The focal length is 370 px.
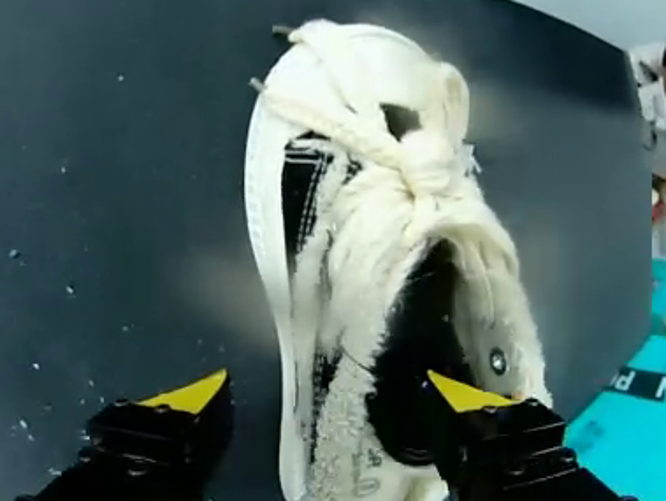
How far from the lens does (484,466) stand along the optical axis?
63 millimetres

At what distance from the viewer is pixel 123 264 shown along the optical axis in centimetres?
14.2

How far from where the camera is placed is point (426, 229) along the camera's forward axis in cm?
10.4

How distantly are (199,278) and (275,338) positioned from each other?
0.149ft

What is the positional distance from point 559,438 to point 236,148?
0.521 feet

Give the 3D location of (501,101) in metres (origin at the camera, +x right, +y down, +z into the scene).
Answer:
(0.114, -0.101, 0.218)

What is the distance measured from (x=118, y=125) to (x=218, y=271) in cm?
8.0

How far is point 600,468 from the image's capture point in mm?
212

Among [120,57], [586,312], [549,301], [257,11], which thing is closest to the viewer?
[120,57]

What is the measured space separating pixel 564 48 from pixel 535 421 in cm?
32.8

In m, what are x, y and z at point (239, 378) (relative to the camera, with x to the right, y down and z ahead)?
(-0.044, 0.061, 0.165)

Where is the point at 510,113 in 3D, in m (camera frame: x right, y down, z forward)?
(0.122, -0.094, 0.222)

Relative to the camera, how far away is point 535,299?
9.52 inches

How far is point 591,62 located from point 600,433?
1.186ft

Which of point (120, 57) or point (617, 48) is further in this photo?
point (617, 48)

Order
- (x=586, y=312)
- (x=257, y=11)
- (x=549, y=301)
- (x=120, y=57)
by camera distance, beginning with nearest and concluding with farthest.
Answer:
(x=120, y=57) < (x=257, y=11) < (x=549, y=301) < (x=586, y=312)

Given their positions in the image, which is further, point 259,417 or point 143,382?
point 259,417

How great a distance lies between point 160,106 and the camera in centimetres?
14.3

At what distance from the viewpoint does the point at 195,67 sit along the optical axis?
0.146 meters

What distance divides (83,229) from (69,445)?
0.111 meters

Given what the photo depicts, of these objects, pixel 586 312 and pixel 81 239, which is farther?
pixel 586 312

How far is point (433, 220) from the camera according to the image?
4.10 inches

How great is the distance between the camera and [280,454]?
17.4 cm
